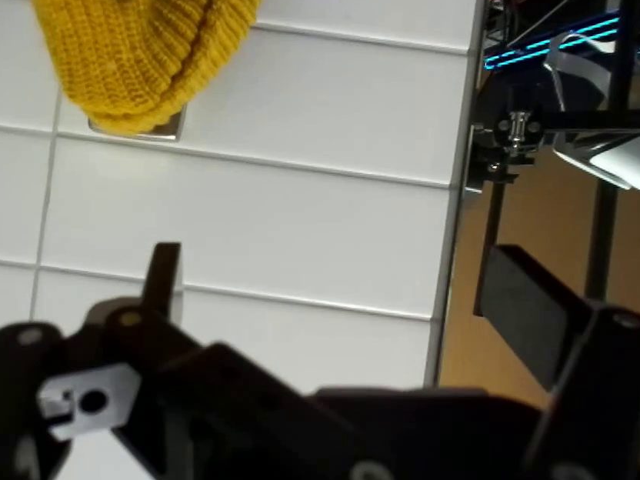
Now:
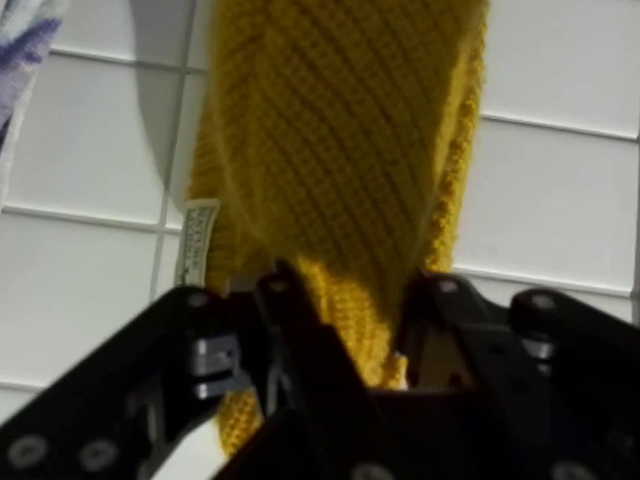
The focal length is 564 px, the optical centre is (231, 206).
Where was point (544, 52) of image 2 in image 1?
out of view
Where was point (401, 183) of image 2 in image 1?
out of view
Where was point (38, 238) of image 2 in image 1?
out of view
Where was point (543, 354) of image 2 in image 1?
on the gripper
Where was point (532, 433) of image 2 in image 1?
on the gripper
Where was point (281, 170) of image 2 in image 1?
out of view
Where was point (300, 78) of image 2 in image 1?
out of view
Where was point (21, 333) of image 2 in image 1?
out of view
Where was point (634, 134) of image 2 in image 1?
out of view
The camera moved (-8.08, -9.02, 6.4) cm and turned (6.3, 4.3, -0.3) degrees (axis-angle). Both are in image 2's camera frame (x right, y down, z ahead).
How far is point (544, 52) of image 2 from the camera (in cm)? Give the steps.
Same point in image 1: out of view, so can't triangulate
Estimated depth ≈ 27.0 cm
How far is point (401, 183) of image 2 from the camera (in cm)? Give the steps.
Same point in image 1: out of view, so can't triangulate
Estimated depth ≈ 14.2 cm
